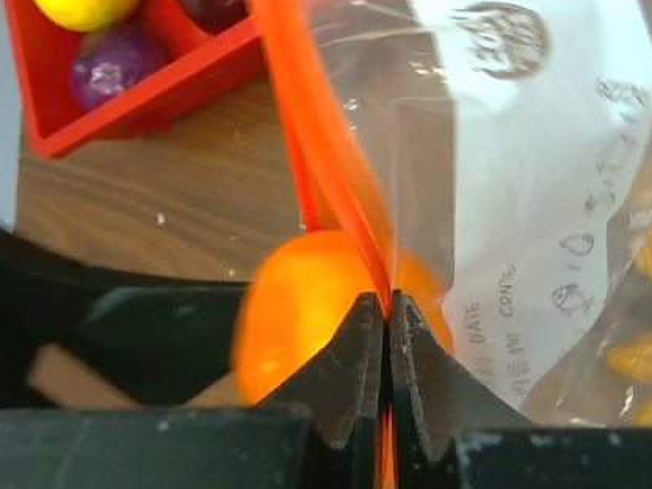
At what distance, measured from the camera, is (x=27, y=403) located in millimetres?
202

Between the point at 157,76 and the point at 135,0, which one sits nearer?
the point at 157,76

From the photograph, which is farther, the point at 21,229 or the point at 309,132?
the point at 21,229

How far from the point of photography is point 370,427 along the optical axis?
0.251 feet

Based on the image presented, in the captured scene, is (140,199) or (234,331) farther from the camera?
(140,199)

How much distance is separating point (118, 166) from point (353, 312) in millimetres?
461

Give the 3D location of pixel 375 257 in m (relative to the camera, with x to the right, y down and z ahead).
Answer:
(0.010, 0.003, 0.128)

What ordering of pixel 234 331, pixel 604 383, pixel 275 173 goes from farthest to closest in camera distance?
pixel 275 173 → pixel 604 383 → pixel 234 331

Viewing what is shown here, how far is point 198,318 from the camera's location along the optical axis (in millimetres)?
226

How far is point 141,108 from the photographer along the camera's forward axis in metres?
0.406

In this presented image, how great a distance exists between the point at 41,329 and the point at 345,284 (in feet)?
0.421

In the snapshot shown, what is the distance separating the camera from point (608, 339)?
25.2 centimetres

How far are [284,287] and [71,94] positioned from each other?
15.76 inches

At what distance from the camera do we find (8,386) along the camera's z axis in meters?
0.200

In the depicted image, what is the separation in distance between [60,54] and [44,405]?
0.362 meters

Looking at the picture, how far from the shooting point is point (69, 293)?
21.7 cm

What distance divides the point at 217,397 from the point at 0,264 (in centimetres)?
27.2

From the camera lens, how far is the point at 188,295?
222 mm

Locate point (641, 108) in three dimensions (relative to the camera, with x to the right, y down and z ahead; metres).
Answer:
(0.104, -0.045, 0.192)

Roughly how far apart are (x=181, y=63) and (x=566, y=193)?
0.851 feet

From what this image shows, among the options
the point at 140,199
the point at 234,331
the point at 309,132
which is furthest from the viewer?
the point at 140,199

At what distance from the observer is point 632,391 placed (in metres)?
0.250

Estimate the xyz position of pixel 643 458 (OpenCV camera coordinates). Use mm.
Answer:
(17, 11, 31)
